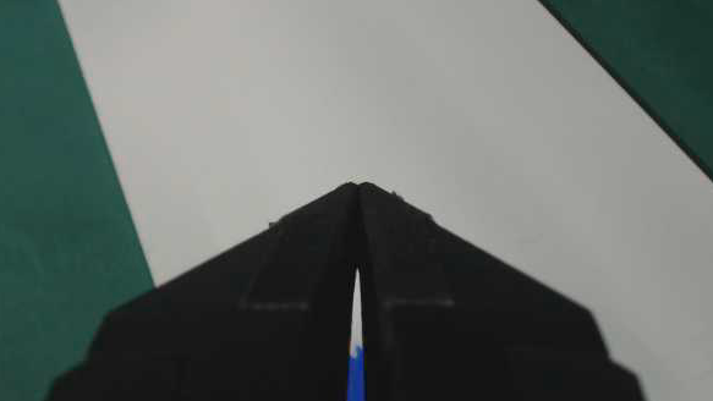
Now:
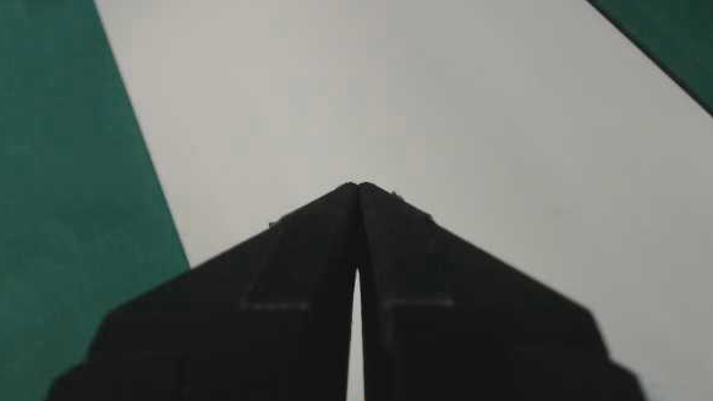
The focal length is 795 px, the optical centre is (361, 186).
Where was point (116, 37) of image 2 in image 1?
[80, 36]
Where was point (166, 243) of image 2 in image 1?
[130, 258]
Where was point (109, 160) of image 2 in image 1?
[71, 168]
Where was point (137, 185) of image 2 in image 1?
[100, 195]
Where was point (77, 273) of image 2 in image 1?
[37, 286]
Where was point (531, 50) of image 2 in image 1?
[505, 72]
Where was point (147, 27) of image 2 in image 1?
[112, 27]
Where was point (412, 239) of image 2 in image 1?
on the gripper
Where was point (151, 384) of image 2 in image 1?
on the gripper
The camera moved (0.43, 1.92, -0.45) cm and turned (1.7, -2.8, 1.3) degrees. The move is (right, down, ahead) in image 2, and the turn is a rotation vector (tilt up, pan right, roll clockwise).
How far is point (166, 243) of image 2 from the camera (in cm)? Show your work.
In image 1: (130, 258)
Lens distortion: small
Without the rotation = (130, 258) rotated by (-1.7, 2.8, -1.3) degrees = (173, 286)
Parallax in y = 286 − 243 = 43 px
Pixels from centre = 286 − 186 = 100 px
Depth = (focal length × move down − pixels from centre × move ahead) ÷ parallax = (795 × 1.92 − 100 × (-0.45)) ÷ 43 = (1526.4 − (-45)) ÷ 43 = 1571.4 ÷ 43 = 36.5 cm
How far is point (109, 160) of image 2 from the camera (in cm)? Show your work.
In image 1: (71, 168)
Lens distortion: small
Without the rotation = (71, 168) rotated by (-1.7, 2.8, -1.3) degrees = (114, 198)
Parallax in y = 198 − 160 = 38 px
Pixels from centre = 198 − 186 = 12 px
Depth = (focal length × move down − pixels from centre × move ahead) ÷ parallax = (795 × 1.92 − 12 × (-0.45)) ÷ 38 = (1526.4 − (-5.4)) ÷ 38 = 1531.8 ÷ 38 = 40.3 cm
